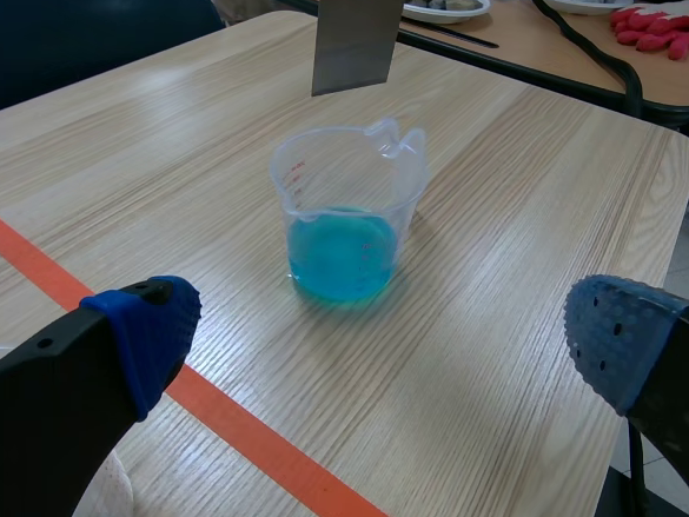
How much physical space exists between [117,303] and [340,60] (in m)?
0.175

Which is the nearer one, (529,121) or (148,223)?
(148,223)

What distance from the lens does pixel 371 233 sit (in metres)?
0.278

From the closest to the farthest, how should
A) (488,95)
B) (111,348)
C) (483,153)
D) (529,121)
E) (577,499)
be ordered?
(111,348) → (577,499) → (483,153) → (529,121) → (488,95)

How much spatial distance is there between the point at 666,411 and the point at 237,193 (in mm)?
359

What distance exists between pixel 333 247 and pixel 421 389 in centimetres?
10.0

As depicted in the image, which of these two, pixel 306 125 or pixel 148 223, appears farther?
pixel 306 125

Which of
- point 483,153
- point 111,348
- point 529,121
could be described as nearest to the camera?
point 111,348

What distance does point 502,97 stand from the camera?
21.40 inches

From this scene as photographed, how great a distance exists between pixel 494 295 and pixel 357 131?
149mm

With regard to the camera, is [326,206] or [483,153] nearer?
[326,206]

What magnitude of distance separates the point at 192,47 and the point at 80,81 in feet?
0.478

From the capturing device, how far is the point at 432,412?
0.263 meters

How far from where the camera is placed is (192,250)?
349mm

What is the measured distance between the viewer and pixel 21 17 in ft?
1.690

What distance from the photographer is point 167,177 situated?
1.345 ft

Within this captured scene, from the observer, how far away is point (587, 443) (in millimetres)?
253

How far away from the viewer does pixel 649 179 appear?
0.439 metres

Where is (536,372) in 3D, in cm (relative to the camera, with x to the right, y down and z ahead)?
(12.0, 7.1, 28.4)

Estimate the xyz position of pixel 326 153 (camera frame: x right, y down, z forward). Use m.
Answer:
(-0.012, -0.072, 0.320)

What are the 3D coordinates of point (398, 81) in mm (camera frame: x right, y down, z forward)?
(65, -211, 560)

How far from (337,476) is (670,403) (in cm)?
18.9

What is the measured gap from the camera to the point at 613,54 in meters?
0.648
